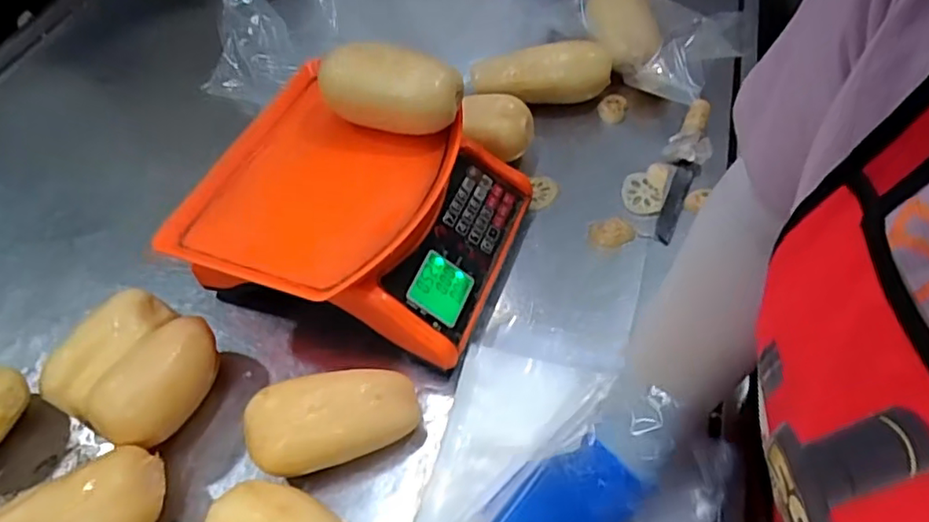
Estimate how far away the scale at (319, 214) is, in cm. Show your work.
Opposite edges: (217, 160), (506, 259)
Actual span ≈ 31.1 cm
Span in pixels = √((506 - 217)² + (259 - 160)²) = 305 px
Focal length ≈ 610 px
Distance from the camera = focal length × actual span / span in pixels = 610 × 31.1 / 305 = 62.2 cm
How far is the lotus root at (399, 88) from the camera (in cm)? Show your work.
Opposite edges: (317, 71), (460, 105)
Actual span ≈ 14.2 cm
Span in pixels = √((460 - 317)² + (105 - 71)²) = 147 px
Distance from the camera = focal length × actual span / span in pixels = 610 × 14.2 / 147 = 58.9 cm
